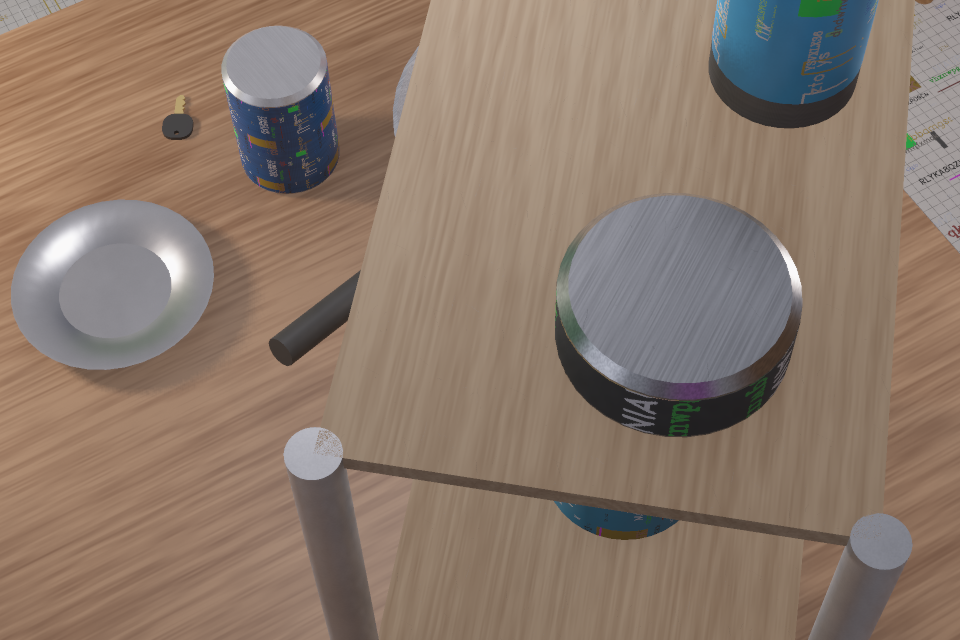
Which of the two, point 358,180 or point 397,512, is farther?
point 358,180

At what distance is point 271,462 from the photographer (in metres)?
1.15

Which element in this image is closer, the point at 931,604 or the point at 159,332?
the point at 931,604

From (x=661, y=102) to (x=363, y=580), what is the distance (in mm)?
224

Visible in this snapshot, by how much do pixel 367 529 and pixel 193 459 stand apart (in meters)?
0.13

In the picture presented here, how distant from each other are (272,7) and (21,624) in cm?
53.7

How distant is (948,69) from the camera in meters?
2.15

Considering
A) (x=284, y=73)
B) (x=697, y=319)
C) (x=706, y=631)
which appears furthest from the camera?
(x=284, y=73)

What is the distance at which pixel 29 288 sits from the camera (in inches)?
47.64

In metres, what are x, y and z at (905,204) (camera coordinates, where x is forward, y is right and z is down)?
(1.249, 0.312, -0.085)

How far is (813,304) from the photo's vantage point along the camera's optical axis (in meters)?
0.62

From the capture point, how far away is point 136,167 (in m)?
1.28

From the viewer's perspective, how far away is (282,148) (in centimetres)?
121.2

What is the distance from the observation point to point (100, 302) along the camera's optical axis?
1.21 metres

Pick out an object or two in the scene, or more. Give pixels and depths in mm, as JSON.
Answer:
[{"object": "can", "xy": [281, 108], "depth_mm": 1175}]

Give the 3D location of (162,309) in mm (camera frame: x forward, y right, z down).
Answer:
(1208, -226, -7)

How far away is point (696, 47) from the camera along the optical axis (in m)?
0.69

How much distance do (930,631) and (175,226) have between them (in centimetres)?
59.3
